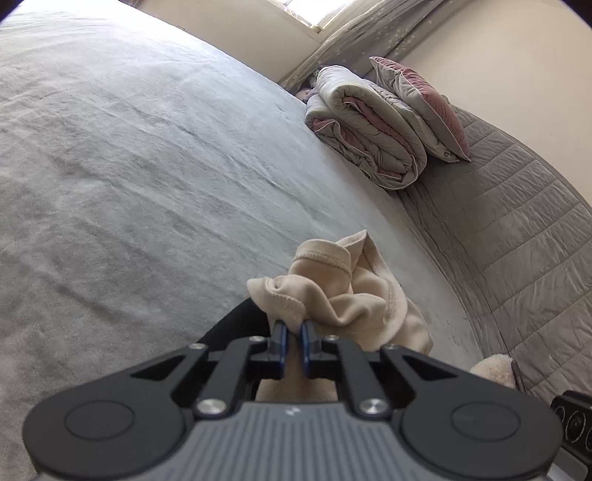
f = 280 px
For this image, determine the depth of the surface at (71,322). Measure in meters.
around 0.125 meters

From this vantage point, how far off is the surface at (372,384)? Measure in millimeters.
around 68 millimeters

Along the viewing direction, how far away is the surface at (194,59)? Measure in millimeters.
around 635 millimeters

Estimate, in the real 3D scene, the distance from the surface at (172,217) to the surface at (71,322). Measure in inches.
around 5.5 inches

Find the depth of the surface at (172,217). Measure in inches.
around 9.4 inches

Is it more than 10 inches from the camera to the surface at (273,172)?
yes

